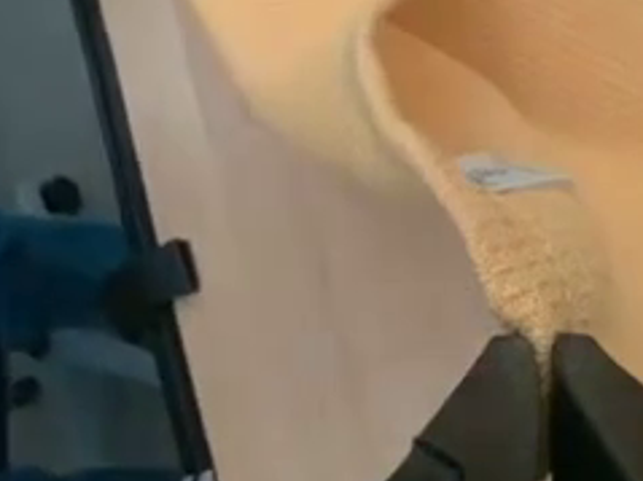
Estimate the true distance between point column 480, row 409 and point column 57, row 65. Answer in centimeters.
Roughly 181.4 cm.
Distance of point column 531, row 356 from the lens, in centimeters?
About 9.5 cm from the camera.
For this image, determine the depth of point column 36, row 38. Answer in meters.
1.822 m, roughly.
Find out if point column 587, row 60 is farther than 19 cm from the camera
yes
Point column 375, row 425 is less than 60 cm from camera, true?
yes
